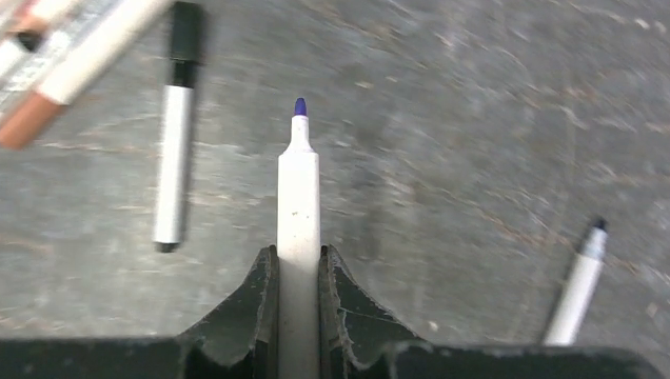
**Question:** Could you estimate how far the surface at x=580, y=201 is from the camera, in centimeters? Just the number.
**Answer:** 20

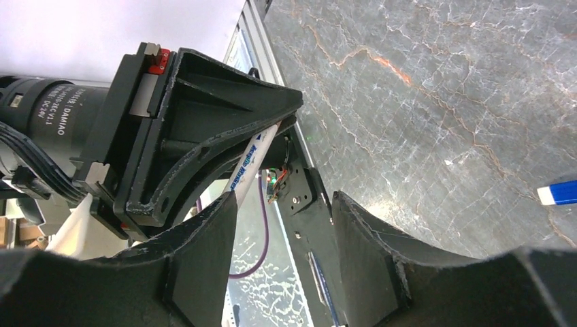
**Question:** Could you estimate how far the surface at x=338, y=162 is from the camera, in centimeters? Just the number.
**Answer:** 36

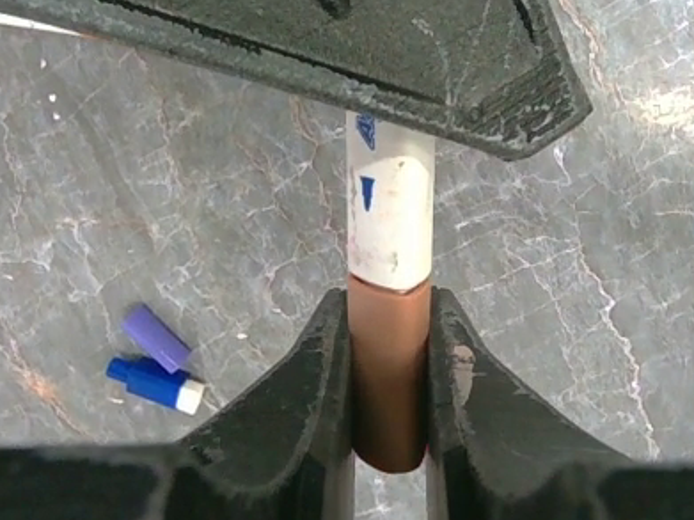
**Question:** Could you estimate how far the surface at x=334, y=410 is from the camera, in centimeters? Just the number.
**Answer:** 9

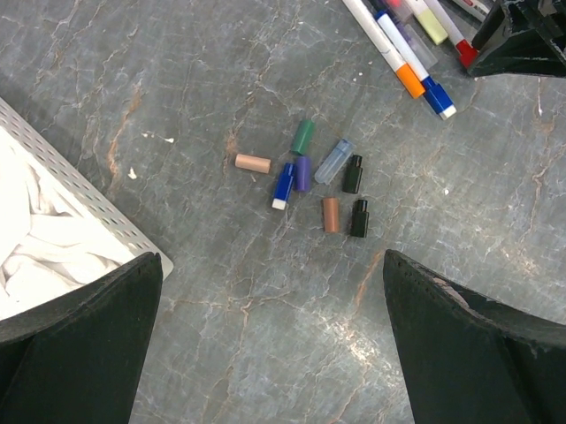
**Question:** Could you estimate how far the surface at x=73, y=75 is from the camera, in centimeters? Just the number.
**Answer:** 35

